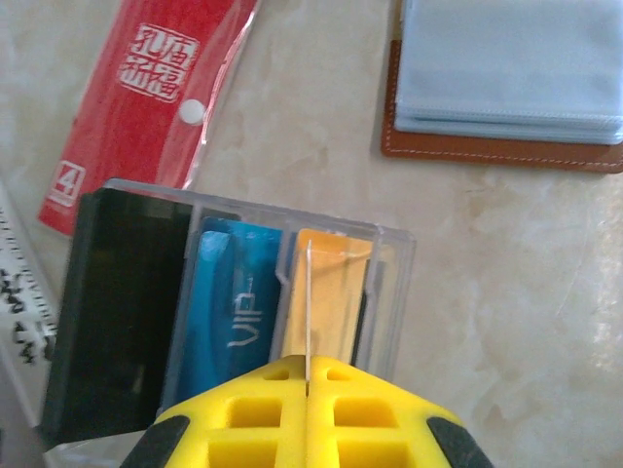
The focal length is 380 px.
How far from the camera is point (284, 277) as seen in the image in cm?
14.0

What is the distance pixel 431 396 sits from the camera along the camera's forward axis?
17.6 cm

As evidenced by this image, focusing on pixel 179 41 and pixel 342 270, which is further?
pixel 179 41

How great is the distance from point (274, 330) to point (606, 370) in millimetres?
145

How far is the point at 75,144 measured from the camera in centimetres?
20.4

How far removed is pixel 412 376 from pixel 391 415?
0.121m

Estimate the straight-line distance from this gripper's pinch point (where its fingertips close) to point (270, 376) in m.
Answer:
0.017

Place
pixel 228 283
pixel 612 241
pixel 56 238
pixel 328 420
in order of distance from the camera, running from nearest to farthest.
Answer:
1. pixel 328 420
2. pixel 228 283
3. pixel 612 241
4. pixel 56 238

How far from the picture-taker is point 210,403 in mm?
68

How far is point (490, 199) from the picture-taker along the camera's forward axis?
176 millimetres

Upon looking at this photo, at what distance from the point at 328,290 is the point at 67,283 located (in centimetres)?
9.2

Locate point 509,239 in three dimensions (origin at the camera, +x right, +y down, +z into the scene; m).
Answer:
(0.093, 0.001, 0.174)

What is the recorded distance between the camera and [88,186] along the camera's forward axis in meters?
0.200

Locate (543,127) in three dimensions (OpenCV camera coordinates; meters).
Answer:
(0.102, -0.047, 0.163)

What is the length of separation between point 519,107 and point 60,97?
0.786 feet

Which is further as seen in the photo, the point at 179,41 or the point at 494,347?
the point at 179,41

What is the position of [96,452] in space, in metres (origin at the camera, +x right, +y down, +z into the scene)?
(-0.103, 0.106, 0.187)

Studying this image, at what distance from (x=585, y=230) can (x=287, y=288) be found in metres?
0.136

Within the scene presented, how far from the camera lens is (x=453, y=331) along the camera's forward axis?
176mm

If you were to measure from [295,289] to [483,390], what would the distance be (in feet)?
0.341

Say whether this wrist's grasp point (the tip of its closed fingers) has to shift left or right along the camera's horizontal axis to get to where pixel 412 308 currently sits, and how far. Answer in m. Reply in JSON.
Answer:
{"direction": "right", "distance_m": 0.050}

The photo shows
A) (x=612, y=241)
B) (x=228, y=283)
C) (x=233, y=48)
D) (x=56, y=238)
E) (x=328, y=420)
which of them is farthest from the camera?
(x=56, y=238)

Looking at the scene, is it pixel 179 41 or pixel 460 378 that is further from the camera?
pixel 179 41

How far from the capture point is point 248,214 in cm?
14.7

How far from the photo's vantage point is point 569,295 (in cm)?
16.8

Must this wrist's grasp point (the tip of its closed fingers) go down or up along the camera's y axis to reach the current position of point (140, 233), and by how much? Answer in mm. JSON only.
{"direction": "up", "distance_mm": 36}

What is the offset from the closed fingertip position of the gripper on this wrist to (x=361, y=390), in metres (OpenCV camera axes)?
(0.010, -0.005, -0.021)
